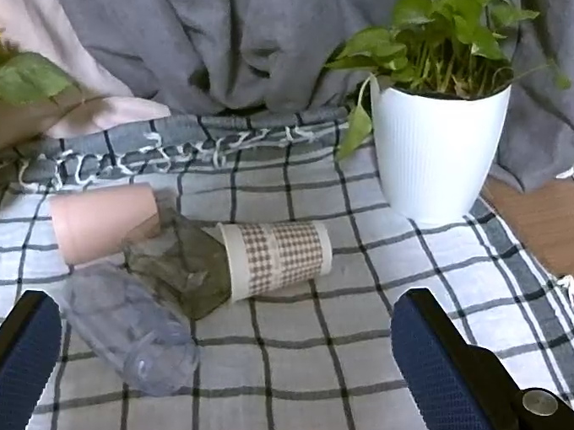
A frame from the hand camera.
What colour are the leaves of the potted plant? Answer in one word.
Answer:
Green
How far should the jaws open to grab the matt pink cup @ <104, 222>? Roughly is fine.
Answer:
69 mm.
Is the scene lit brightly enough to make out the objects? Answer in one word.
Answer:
Yes
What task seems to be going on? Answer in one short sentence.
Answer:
The gripper seems to be about to pick up the cups and bottle lying on the cloth.
